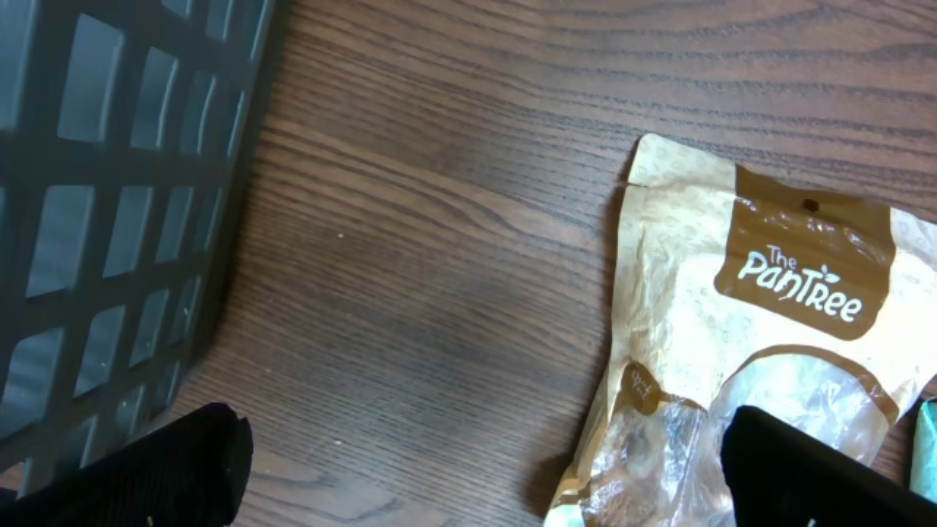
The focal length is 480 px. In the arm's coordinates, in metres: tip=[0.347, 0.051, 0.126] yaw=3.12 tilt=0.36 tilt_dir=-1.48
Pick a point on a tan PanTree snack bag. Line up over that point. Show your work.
Tan PanTree snack bag: at (776, 300)
Spot straight below the gripper: (479, 306)
Error right in the picture ≈ 0.123 m
Error up in the picture ≈ 0.010 m
Picture right, in the arm's axes = (cos(yaw), sin(yaw)) = (cos(3.12), sin(3.12)) = (-1.000, 0.022)
Picture up, in the arm's axes = (-sin(yaw), cos(yaw)) = (-0.022, -1.000)
Move = error right × picture right + error up × picture up = 0.123 × (-1.000, 0.022) + 0.010 × (-0.022, -1.000) = (-0.123, -0.007) m
Target = tip + move = (0.347, 0.051) + (-0.123, -0.007) = (0.224, 0.044) m
Distance to move = √((-0.123)² + (-0.007)²) = 0.123 m
Lined up before the move (within 0.02 m)? 0.123 ≥ 0.02, so no
